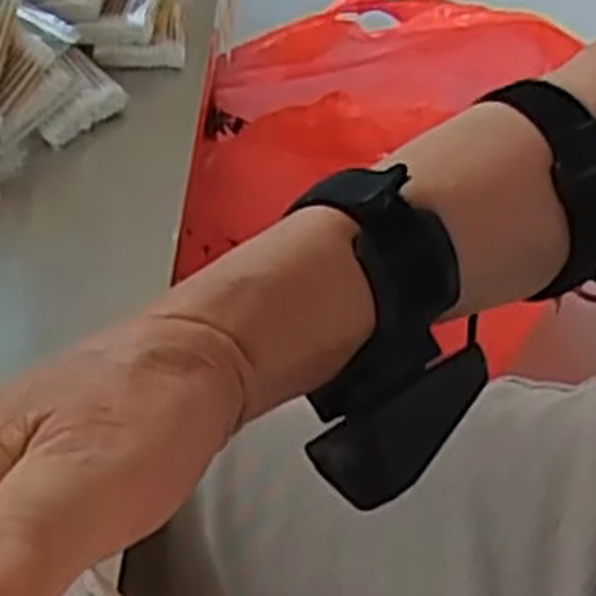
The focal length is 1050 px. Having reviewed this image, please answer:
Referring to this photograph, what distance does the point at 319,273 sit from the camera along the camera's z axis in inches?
11.67

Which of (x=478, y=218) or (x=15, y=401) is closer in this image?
(x=15, y=401)

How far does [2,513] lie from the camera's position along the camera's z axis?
204 millimetres

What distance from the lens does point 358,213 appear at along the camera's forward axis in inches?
12.09

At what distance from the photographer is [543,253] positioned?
1.165ft

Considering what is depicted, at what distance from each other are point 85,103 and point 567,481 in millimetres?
350

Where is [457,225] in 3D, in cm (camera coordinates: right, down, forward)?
(5.0, -2.3, 33.1)

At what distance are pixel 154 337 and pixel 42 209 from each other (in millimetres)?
390

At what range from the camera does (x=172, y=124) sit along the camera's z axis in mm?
664

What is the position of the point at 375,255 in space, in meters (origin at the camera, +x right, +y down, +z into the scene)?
(0.023, -0.012, 0.307)

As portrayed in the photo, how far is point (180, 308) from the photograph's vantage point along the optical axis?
0.27 meters

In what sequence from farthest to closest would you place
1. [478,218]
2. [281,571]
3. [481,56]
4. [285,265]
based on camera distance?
1. [481,56]
2. [281,571]
3. [478,218]
4. [285,265]

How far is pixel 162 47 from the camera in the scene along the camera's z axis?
65.8 cm

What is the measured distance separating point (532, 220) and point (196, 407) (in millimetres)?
148

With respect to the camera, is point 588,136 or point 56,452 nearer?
point 56,452

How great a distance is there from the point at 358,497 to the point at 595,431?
0.20 m

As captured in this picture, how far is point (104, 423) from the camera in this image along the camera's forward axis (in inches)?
8.96

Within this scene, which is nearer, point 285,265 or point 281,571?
point 285,265

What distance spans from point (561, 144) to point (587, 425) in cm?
18.4

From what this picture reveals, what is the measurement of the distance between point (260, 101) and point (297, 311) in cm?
68.4

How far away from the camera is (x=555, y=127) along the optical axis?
14.03 inches

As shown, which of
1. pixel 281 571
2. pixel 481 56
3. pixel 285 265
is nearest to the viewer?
pixel 285 265

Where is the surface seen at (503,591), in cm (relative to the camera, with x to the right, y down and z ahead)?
(8.7, 12.4, 44.5)
